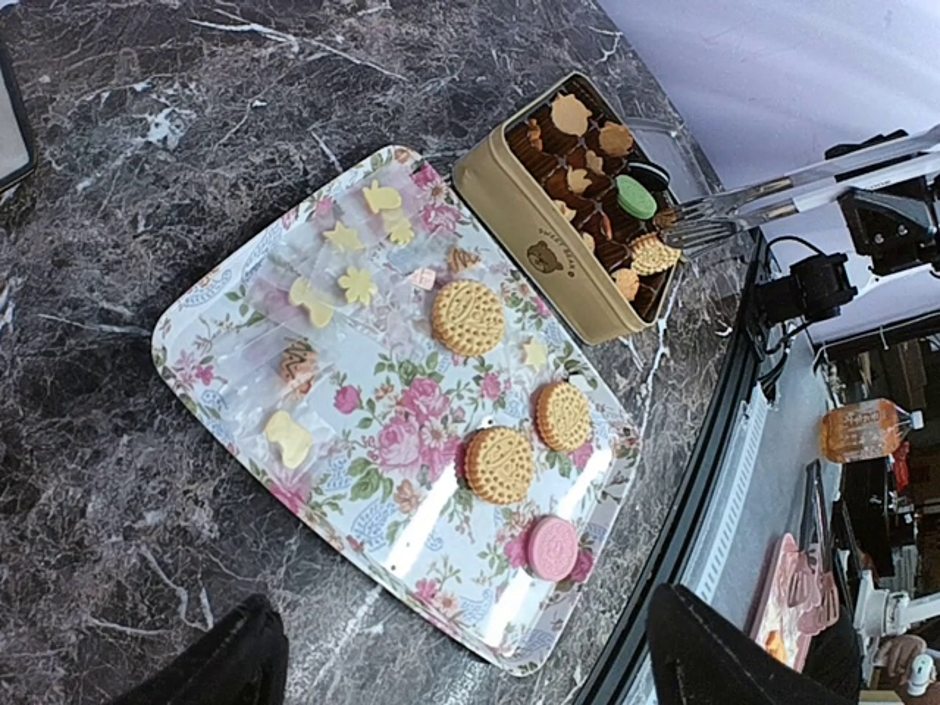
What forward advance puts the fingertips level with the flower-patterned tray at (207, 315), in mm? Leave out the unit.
150

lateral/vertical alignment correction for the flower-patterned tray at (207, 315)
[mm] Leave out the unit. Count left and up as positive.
(+125, +14)

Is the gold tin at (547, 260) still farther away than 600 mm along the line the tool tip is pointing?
no

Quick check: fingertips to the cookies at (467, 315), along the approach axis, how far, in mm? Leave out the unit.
223

